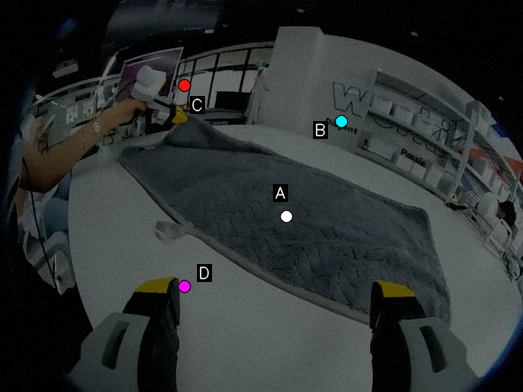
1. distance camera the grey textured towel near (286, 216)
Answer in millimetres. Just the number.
219
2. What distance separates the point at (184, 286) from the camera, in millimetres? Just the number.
114
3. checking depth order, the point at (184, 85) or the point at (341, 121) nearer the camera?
point at (341, 121)
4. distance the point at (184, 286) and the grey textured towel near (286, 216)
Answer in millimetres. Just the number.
147
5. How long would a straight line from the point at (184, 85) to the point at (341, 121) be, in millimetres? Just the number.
4789
